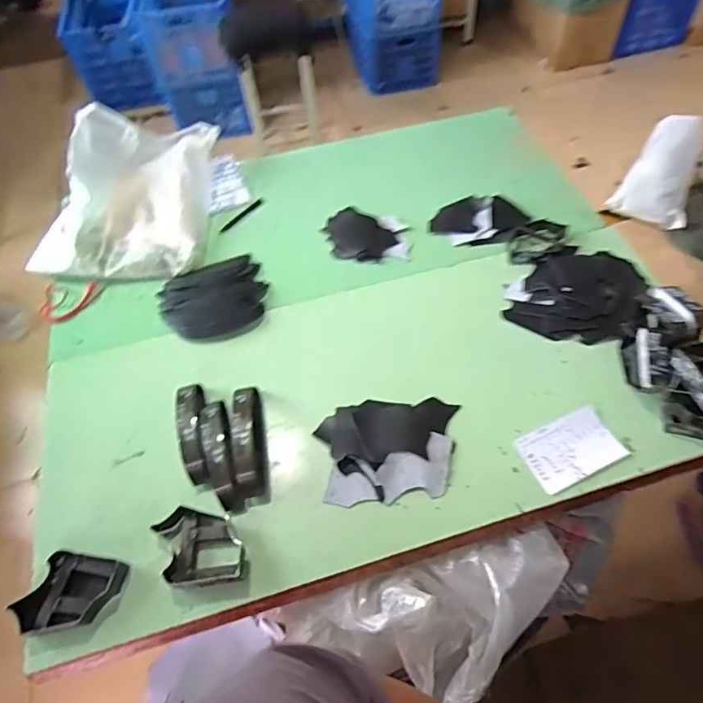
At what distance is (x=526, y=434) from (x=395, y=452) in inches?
8.85

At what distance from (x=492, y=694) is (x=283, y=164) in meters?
1.377

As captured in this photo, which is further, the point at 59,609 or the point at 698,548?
the point at 698,548

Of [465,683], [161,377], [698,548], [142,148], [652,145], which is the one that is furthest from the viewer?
[652,145]

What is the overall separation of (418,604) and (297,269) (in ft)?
2.242

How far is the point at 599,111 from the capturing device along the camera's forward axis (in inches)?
92.60

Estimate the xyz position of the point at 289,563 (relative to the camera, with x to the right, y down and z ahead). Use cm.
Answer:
(-9.0, 31.3, 73.5)

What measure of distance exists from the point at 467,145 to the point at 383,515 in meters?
0.979

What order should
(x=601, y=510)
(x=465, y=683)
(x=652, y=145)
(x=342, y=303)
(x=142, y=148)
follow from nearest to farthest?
(x=465, y=683) < (x=601, y=510) < (x=342, y=303) < (x=142, y=148) < (x=652, y=145)

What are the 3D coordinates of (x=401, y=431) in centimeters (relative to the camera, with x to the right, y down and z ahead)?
(8.4, 13.3, 81.8)

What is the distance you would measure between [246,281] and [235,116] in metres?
1.709

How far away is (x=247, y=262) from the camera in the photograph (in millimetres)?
1096

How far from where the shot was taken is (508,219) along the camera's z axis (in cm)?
108.6

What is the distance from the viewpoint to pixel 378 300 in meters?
1.010

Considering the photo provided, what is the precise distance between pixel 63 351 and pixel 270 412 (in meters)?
0.426

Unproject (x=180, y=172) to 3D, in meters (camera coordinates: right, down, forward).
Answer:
(-0.387, -0.406, 1.176)

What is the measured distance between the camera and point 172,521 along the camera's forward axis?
758 millimetres

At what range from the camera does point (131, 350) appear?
962mm

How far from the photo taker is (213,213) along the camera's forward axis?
1199mm

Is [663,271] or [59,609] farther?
[663,271]

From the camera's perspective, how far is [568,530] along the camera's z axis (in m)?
0.823

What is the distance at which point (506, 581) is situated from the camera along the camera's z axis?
2.331ft

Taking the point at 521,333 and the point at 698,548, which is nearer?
the point at 521,333
